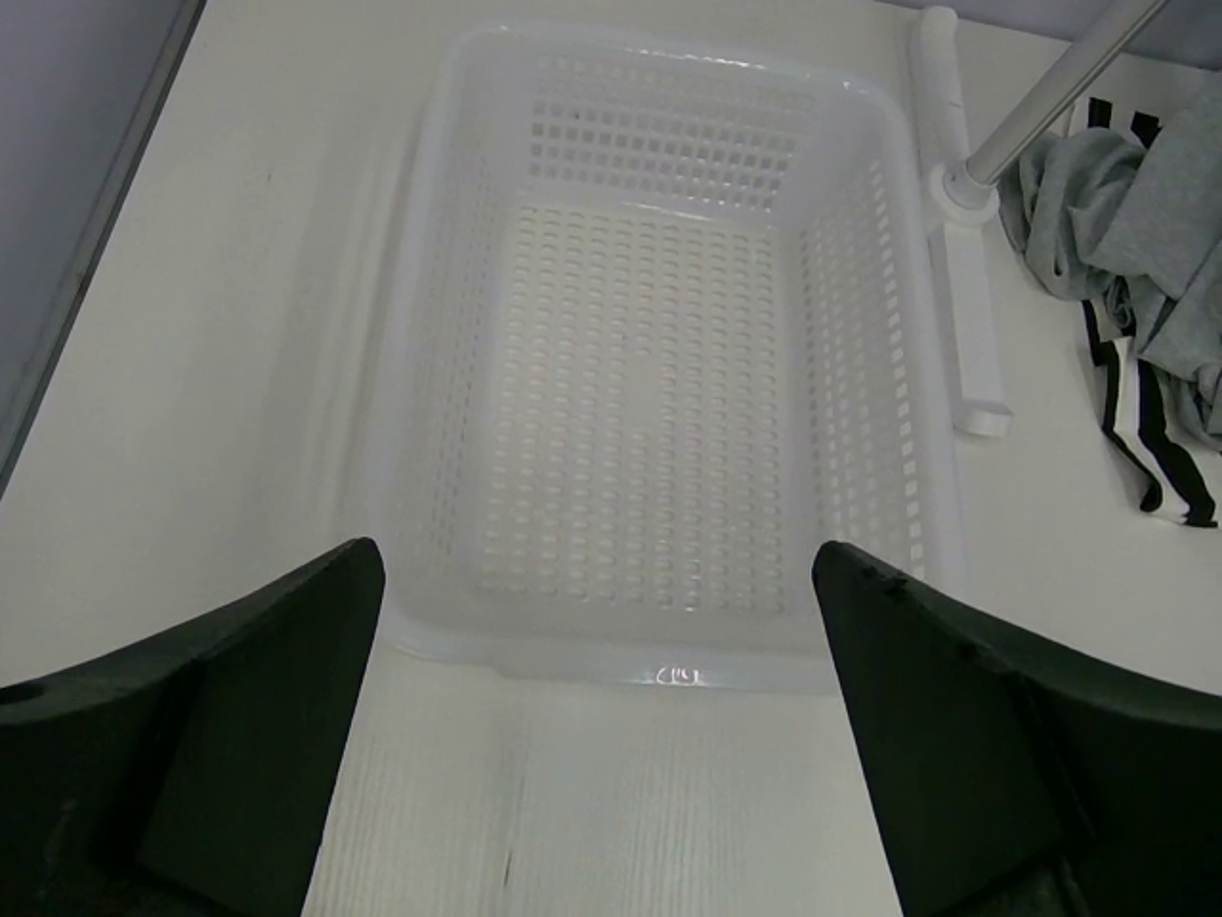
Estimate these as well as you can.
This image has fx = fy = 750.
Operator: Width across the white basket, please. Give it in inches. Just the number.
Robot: 10.5
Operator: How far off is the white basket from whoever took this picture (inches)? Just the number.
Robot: 17.9
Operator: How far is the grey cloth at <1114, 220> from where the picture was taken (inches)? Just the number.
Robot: 19.4
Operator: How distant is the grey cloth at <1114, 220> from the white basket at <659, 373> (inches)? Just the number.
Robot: 12.9
